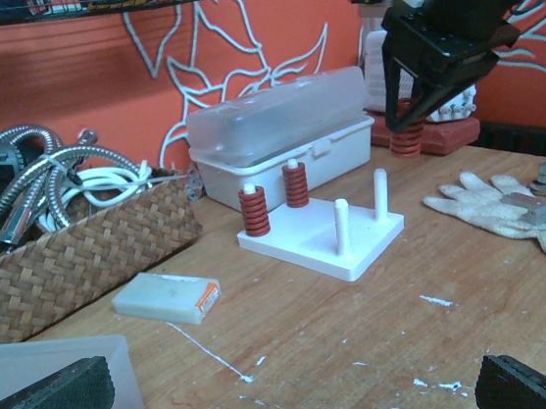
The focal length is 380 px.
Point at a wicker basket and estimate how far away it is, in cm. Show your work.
Location: (70, 255)
Opposite edges: (62, 229), (95, 299)
Apparent size = √((95 − 62)² + (299 − 229)²) = 77 px
Real size ≈ 8.0 cm
Depth = focal length × real size / apparent size = 380 × 8.0 / 77 = 39.5 cm
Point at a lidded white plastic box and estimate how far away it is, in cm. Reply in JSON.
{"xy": [284, 128], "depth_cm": 50.6}
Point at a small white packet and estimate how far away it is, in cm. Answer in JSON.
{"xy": [168, 297], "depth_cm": 36.3}
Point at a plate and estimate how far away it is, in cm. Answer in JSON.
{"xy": [314, 240], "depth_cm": 42.0}
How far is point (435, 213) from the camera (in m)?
0.464
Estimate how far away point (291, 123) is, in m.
0.512
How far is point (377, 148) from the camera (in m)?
0.701
